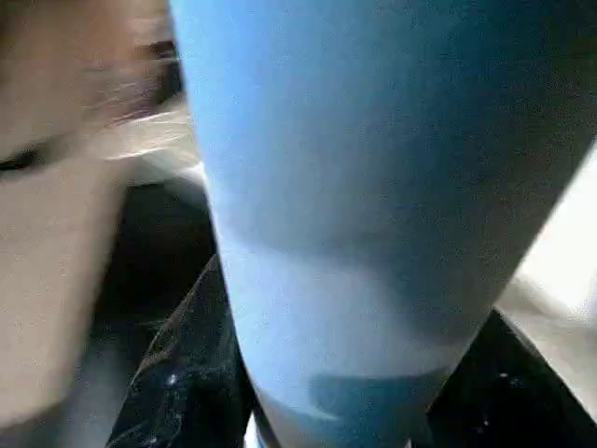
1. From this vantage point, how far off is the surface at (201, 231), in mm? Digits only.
270
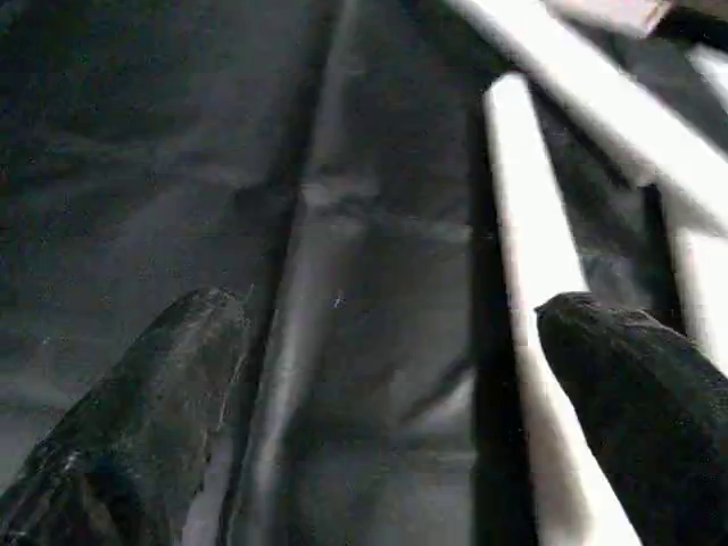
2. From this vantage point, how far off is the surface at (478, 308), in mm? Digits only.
213
